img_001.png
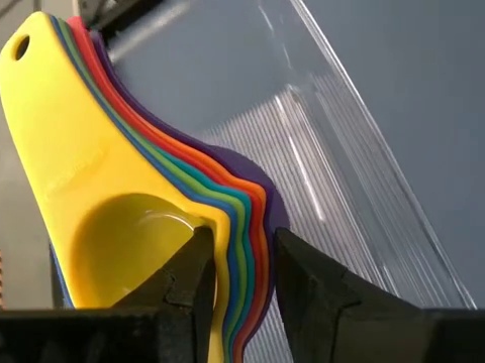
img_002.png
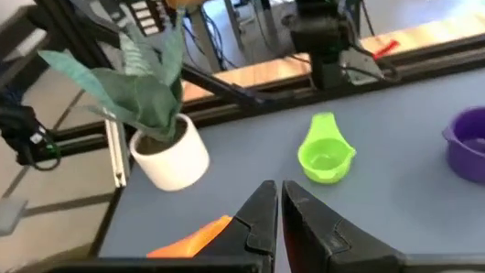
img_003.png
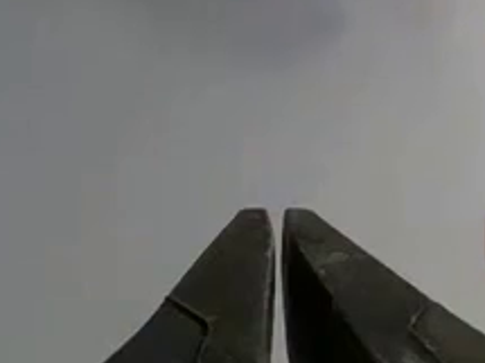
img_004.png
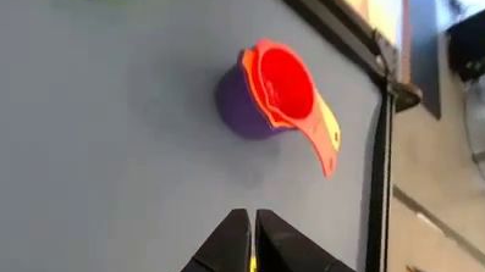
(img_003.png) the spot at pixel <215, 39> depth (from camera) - 28.7 centimeters.
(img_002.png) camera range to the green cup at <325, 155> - 40.4 centimeters.
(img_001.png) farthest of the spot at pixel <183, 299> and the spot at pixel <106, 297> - The spot at pixel <106, 297>.
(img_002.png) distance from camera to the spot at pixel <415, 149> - 38.2 centimeters.
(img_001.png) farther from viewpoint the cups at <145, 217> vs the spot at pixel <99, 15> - The spot at pixel <99, 15>.
